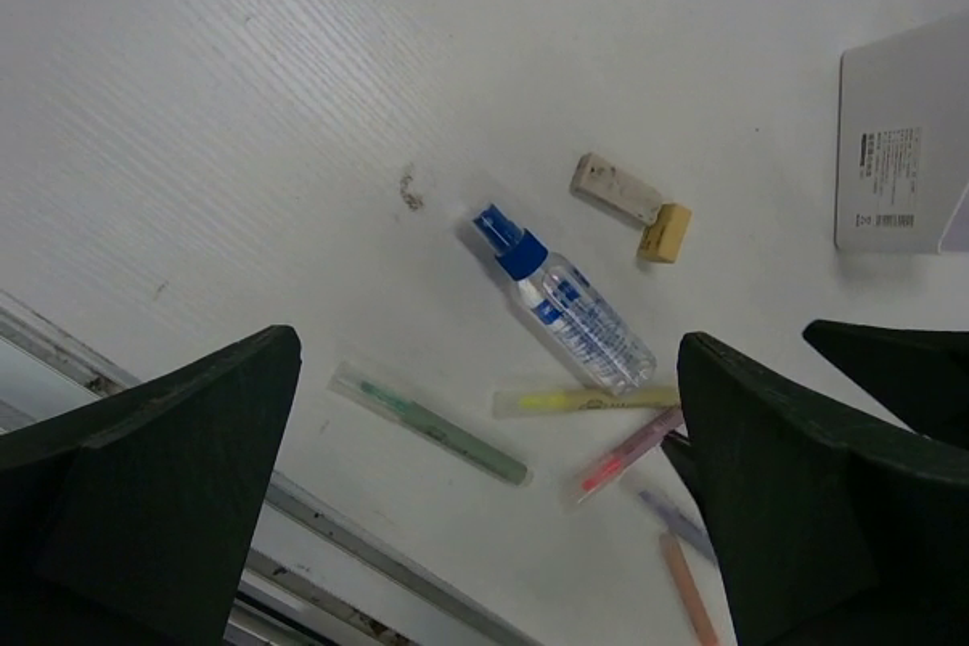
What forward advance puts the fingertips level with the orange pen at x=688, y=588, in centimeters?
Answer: 1.2 centimeters
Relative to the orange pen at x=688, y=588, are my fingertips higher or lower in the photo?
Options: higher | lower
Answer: higher
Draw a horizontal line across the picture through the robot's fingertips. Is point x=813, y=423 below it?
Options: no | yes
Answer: yes
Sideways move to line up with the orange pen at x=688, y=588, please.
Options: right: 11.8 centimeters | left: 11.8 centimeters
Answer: right: 11.8 centimeters
